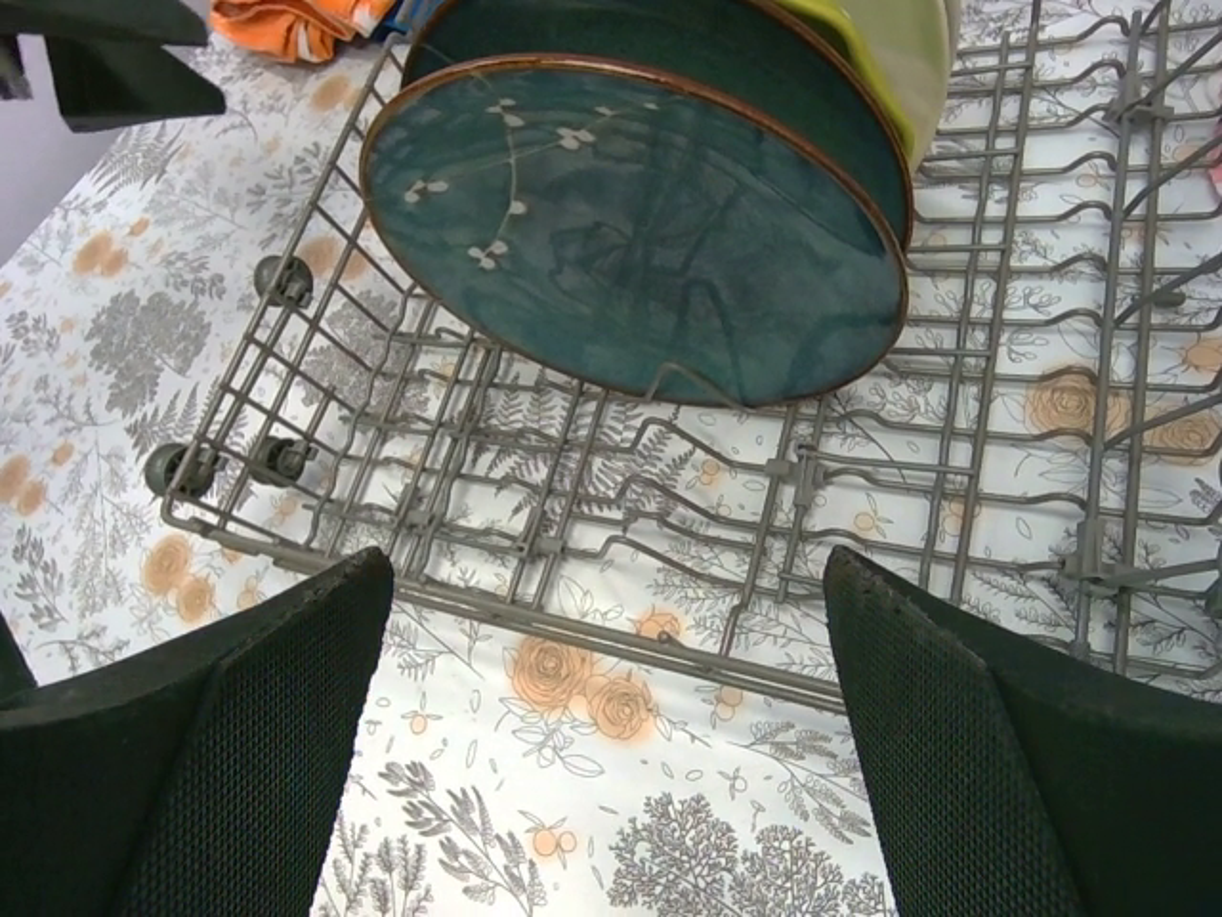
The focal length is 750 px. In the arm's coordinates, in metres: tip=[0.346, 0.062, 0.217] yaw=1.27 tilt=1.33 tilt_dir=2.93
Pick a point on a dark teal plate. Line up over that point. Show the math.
Dark teal plate: pixel (608, 218)
Where the gripper would land: (750, 687)
Error right in the picture ~ -0.021 m
Error up in the picture ~ 0.148 m
Picture right, in the arm's axes = (cos(yaw), sin(yaw)) = (cos(1.27), sin(1.27)) = (0.296, 0.955)
Picture up, in the arm's axes = (-sin(yaw), cos(yaw)) = (-0.955, 0.296)
Move = error right * picture right + error up * picture up = -0.021 * (0.296, 0.955) + 0.148 * (-0.955, 0.296) = (-0.148, 0.024) m
Target = tip + move = (0.346, 0.062) + (-0.148, 0.024) = (0.198, 0.086) m
Distance to move = sqrt((-0.148)**2 + 0.024**2) = 0.150 m
Lined up before the move (within 0.02 m)? 0.150 >= 0.02, so no
